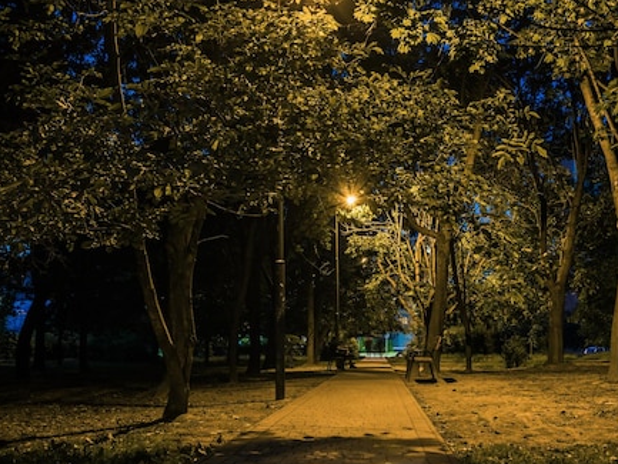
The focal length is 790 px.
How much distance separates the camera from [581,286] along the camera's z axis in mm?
36044

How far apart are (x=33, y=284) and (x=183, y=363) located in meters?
19.4

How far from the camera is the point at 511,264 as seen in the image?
29475 mm

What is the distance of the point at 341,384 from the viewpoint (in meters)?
23.6

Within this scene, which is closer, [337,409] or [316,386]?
[337,409]

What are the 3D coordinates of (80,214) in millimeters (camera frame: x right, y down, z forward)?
(-3131, -234, 11123)

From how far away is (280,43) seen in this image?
11.0 metres

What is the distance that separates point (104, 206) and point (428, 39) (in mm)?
6081

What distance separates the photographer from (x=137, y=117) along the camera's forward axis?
398 inches

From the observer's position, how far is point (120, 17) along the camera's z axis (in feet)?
37.3

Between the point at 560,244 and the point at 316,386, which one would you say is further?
the point at 560,244

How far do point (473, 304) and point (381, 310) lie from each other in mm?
13830

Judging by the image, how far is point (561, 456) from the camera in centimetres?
915

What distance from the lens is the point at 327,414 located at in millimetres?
14618

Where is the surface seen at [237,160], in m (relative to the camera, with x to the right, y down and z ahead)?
(-0.94, -0.94, 10.54)

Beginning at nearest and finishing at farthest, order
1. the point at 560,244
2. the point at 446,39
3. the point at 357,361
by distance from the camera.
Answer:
the point at 446,39, the point at 560,244, the point at 357,361

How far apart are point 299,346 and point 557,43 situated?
178 feet

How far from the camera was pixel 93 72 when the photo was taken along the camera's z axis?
11.5 metres

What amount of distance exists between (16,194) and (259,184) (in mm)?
3161

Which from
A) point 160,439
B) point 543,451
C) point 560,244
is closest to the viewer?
point 543,451

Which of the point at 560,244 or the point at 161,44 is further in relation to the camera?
the point at 560,244

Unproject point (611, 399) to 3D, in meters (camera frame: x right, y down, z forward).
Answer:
(6.15, 3.40, 15.70)

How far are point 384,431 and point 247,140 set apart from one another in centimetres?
480
